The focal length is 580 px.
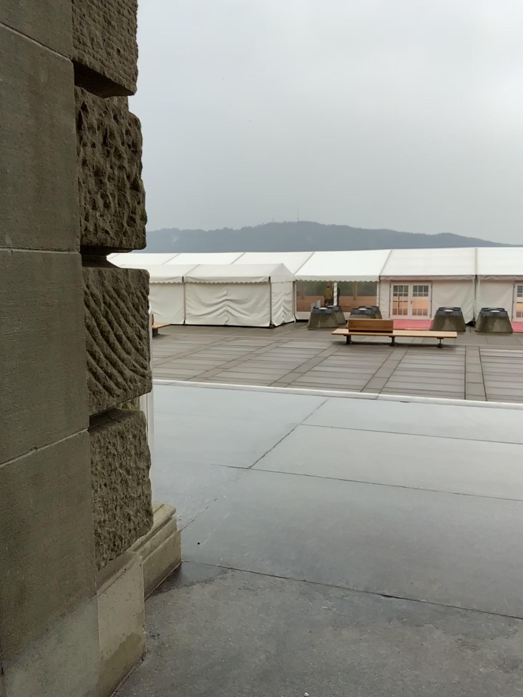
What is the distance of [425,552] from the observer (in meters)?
2.93

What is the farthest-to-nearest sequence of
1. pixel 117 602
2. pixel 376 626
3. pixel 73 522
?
pixel 376 626
pixel 117 602
pixel 73 522

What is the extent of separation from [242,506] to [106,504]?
5.80 ft

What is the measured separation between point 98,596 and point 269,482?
2.21 meters

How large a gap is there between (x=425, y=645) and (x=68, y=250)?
6.27 feet

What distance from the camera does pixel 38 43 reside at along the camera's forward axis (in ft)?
4.71

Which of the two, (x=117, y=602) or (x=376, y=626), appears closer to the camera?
(x=117, y=602)

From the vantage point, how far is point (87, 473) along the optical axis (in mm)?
1708

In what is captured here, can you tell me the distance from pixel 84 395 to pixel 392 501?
2457mm

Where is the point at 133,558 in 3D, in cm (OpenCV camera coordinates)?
(-46, 75, 206)

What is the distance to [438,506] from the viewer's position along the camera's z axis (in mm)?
3488

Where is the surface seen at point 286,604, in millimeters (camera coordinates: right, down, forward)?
(100, 1100, 2479)

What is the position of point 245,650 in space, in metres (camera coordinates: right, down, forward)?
(-0.06, 1.13, 2.17)

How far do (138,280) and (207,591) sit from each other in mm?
1456

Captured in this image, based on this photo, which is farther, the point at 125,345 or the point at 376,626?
the point at 376,626

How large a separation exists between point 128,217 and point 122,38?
0.54m

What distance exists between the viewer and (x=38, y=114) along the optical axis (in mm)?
1455

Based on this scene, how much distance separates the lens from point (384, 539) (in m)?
3.08

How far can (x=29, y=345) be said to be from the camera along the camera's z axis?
1.46 meters

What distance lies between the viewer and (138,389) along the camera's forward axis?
202 centimetres

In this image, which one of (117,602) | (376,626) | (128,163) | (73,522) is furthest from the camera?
(376,626)

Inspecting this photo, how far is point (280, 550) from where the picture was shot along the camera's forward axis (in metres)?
2.96

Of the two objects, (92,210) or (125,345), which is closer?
(92,210)
